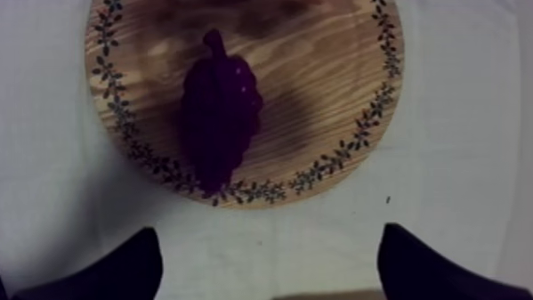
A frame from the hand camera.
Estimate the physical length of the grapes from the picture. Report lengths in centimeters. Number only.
11.3
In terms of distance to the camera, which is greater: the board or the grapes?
board
